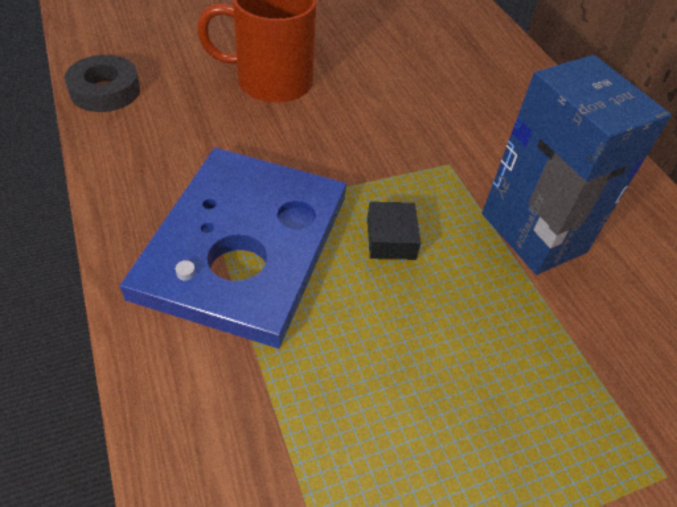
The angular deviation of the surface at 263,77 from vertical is 0°.
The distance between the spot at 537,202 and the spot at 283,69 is 273 millimetres.
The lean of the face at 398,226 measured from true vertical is 90°.
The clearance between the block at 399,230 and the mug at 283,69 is 171 millimetres.
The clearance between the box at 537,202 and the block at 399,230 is 63 millimetres.
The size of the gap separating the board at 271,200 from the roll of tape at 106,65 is 120 millimetres.
